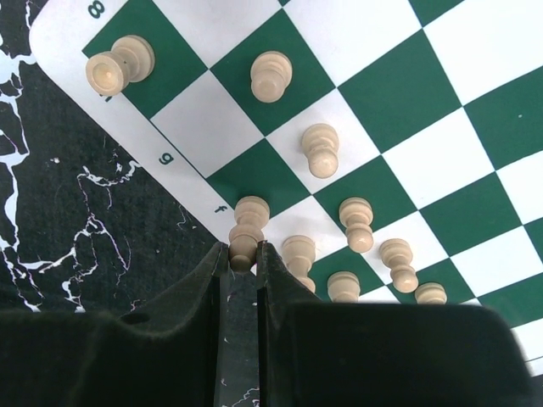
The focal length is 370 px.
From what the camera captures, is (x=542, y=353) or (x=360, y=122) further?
(x=542, y=353)

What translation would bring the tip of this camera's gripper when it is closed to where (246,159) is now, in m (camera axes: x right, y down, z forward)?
(0.000, -0.039, 0.022)

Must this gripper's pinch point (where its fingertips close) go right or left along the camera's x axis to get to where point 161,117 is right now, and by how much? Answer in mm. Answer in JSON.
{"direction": "left", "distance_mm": 37}

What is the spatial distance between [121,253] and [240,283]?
7.1cm

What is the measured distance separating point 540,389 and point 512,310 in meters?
0.092

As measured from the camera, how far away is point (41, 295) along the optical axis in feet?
0.772

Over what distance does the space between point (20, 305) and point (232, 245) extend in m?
0.191

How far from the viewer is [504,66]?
0.466 ft

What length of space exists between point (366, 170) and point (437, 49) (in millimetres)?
56

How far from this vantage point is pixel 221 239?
7.77 inches

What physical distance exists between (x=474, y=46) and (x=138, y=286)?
210 millimetres

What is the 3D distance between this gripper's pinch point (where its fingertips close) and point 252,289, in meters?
0.078

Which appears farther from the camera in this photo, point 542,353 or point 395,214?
point 542,353

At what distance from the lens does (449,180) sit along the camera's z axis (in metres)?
0.171

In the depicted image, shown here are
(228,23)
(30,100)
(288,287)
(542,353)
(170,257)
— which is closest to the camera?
(288,287)

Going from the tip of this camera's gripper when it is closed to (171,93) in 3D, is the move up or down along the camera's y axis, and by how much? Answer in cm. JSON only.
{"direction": "up", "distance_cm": 6.6}

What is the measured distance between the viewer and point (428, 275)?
20.3 centimetres

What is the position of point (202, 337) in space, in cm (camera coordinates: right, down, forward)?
(-1.4, 2.7, 7.2)

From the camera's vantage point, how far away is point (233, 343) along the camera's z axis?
0.250 metres

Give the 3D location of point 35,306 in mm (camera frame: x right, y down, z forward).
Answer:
(-160, 70, 242)

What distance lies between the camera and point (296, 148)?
167mm

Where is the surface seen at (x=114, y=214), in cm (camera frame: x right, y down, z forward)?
(-8.4, 0.6, 19.5)

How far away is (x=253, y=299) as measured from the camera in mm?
224

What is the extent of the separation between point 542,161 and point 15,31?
0.229 meters

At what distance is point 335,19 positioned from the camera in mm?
137

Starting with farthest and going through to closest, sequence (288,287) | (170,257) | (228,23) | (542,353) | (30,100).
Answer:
(542,353) > (170,257) > (30,100) > (228,23) > (288,287)

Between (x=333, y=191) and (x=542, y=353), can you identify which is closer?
(x=333, y=191)
